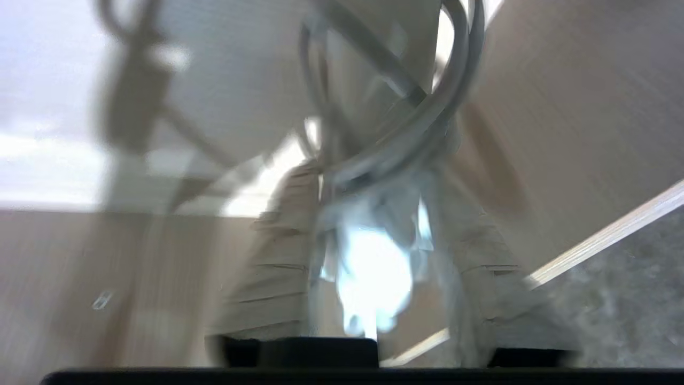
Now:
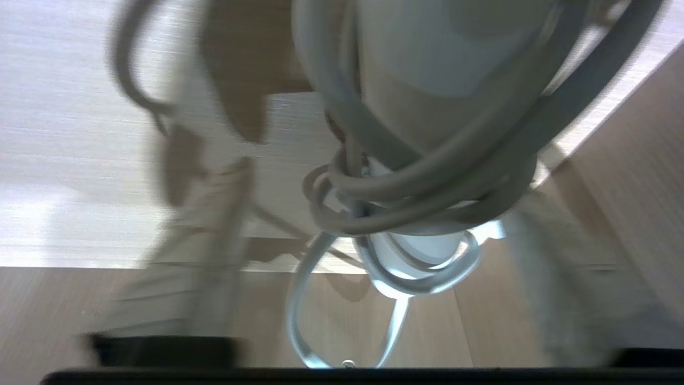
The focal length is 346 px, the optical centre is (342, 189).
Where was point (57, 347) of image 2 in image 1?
[42, 264]
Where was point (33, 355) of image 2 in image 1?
[21, 269]
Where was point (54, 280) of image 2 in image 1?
[31, 215]
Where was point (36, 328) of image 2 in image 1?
[20, 250]
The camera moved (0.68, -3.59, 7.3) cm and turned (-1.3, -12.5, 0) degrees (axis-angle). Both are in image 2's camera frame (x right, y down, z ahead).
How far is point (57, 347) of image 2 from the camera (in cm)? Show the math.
Same point in image 1: (42, 264)
Lens distortion: small
Corrected for the turn = (42, 264) rotated by (1.3, 12.5, 0) degrees = (156, 246)
Parallax in y = 246 − 347 = -101 px
Pixels from centre = 246 − 189 = 57 px
Depth = (focal length × move down − pixels from centre × move ahead) ÷ parallax = (346 × (-3.59) − 57 × 7.3) ÷ (-101) = (-1242.14 − 416.1) ÷ (-101) = -1658.24 ÷ (-101) = 16.4 cm
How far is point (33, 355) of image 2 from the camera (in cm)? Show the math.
Same point in image 1: (21, 269)
Lens distortion: small
Corrected for the turn = (21, 269) rotated by (1.3, 12.5, 0) degrees = (140, 249)
Parallax in x = 140 − 33 = 107 px
Pixels from centre = 140 − 342 = -202 px
Depth = (focal length × move right − pixels from centre × move ahead) ÷ parallax = (346 × 0.68 − (-202) × 7.3) ÷ 107 = (235.28 − (-1474.6)) ÷ 107 = 1709.88 ÷ 107 = 16.0 cm
